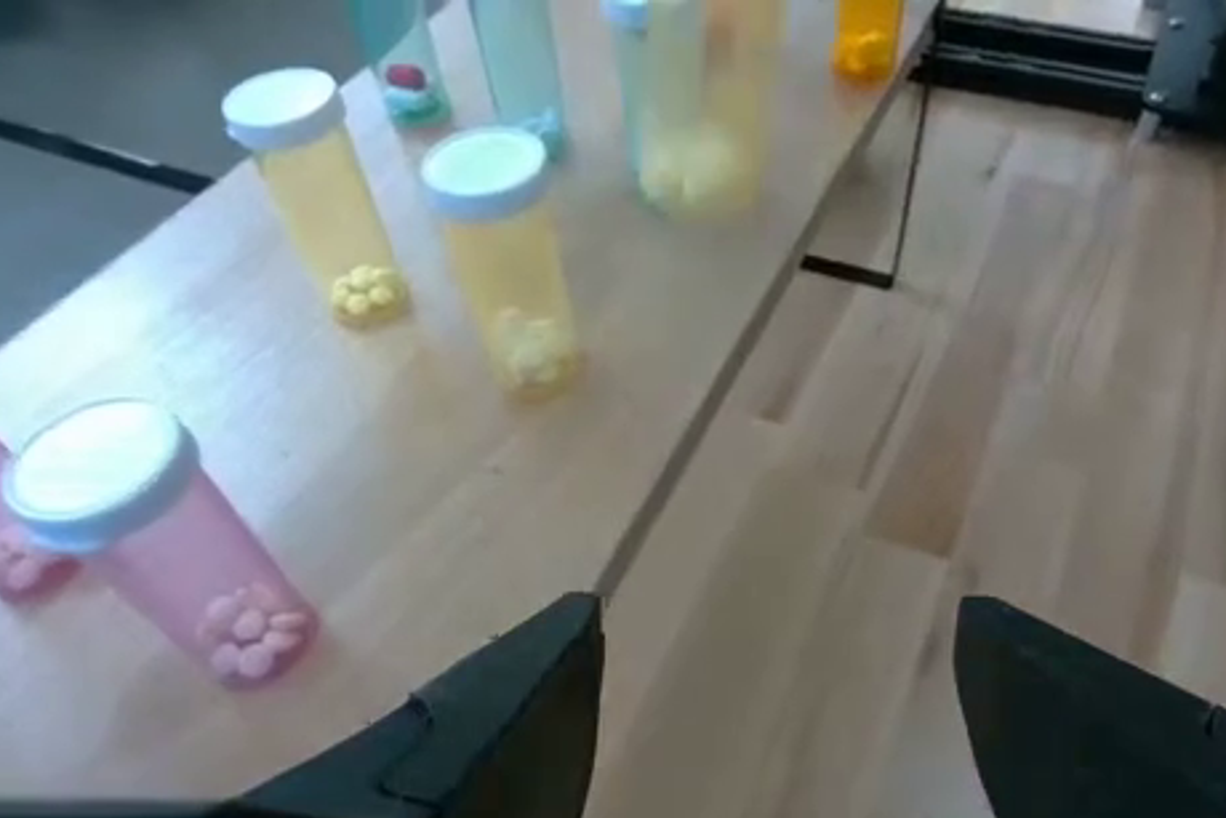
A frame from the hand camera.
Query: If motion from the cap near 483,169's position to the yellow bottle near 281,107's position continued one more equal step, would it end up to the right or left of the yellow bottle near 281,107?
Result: left
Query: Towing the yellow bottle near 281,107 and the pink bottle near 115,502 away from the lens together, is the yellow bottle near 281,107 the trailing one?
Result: no
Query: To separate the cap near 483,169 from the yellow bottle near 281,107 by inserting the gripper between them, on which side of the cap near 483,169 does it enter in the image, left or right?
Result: left
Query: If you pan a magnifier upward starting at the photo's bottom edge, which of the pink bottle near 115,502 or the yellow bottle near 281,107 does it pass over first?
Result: the pink bottle
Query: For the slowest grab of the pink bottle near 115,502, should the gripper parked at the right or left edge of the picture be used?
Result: right
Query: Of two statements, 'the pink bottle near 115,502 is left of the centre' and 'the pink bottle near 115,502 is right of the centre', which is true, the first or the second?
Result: the first
